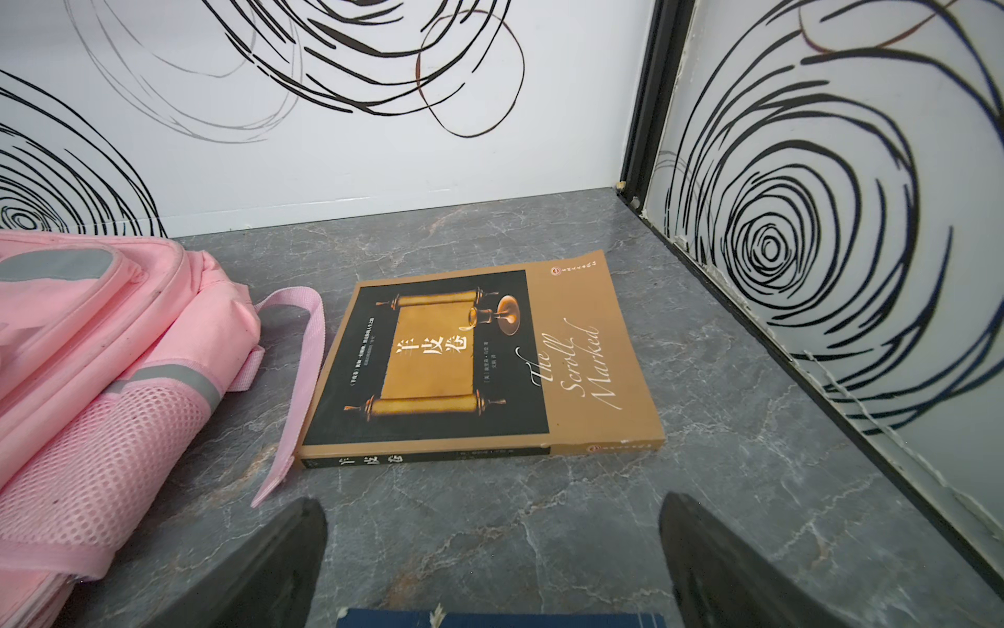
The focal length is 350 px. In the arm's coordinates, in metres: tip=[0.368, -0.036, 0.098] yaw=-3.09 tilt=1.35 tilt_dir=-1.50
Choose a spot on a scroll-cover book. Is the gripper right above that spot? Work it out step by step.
Scroll-cover book: at (477, 359)
Where the gripper would land: (499, 609)
Offset right in the image ≈ -0.012 m
Offset up in the image ≈ 0.125 m
Image right, in the arm's axes = (cos(yaw), sin(yaw)) = (cos(-3.09), sin(-3.09)) = (-0.999, -0.052)
Image up, in the arm's axes = (-sin(yaw), cos(yaw)) = (0.052, -0.999)
Move = offset right × image right + offset up × image up = -0.012 × (-0.999, -0.052) + 0.125 × (0.052, -0.999) = (0.018, -0.124) m
Target = tip + move = (0.368, -0.036) + (0.018, -0.124) = (0.386, -0.160) m
Distance to move = √(0.018² + (-0.124)²) = 0.125 m
Lined up (within 0.02 m)? 0.125 ≥ 0.02, so no
